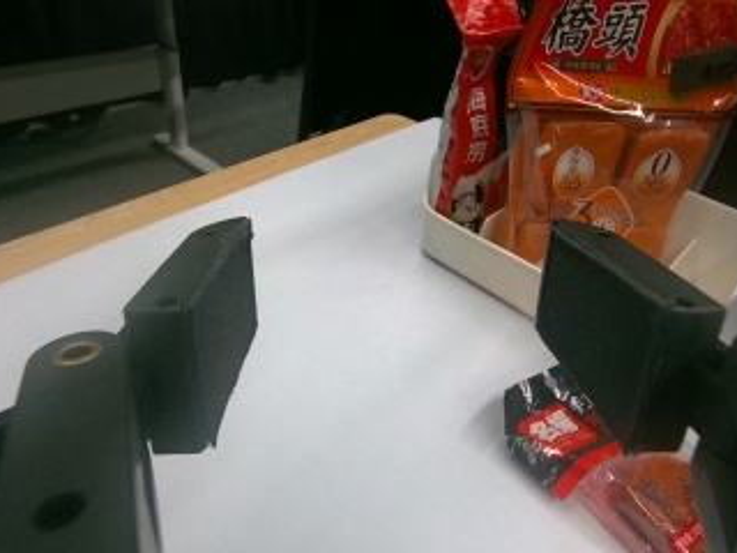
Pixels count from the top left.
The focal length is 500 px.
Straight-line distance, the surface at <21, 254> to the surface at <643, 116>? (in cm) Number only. 49.2
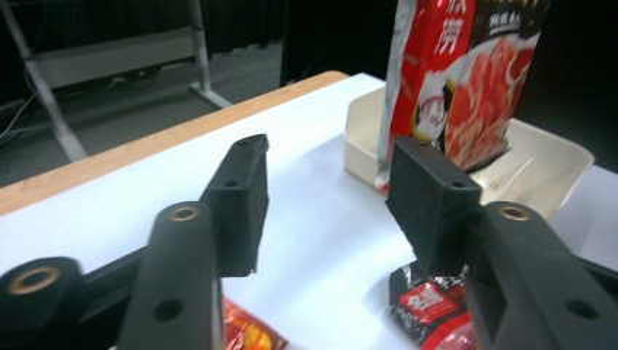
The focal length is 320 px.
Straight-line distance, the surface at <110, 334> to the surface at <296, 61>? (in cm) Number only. 167.5
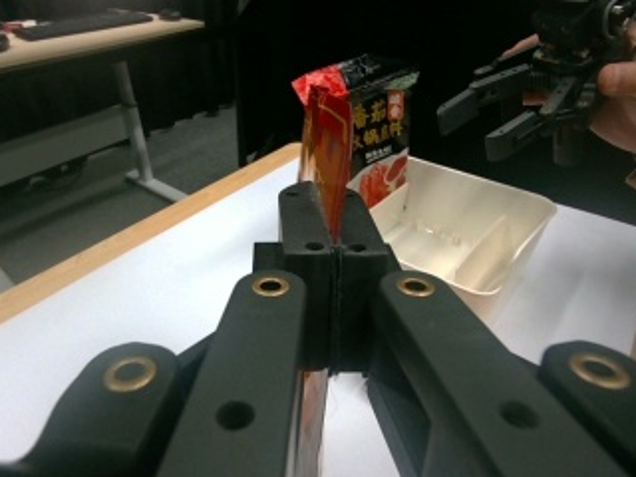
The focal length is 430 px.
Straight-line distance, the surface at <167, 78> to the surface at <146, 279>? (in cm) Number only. 229.5
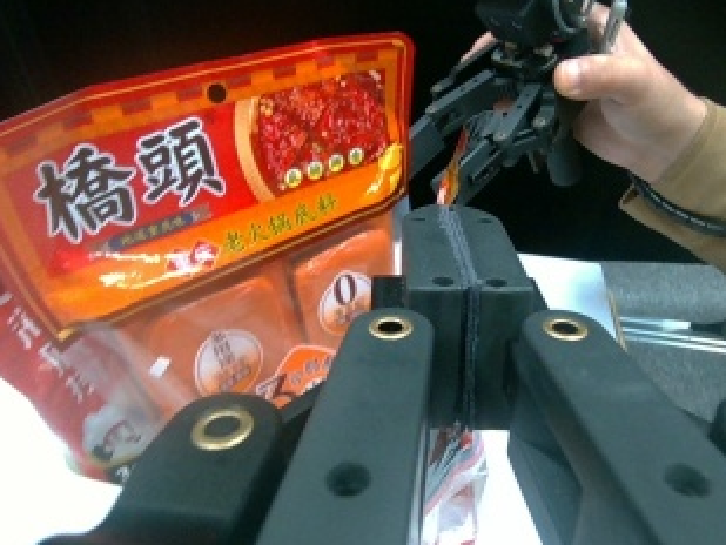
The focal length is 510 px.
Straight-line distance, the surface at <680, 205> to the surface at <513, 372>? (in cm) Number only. 34.3
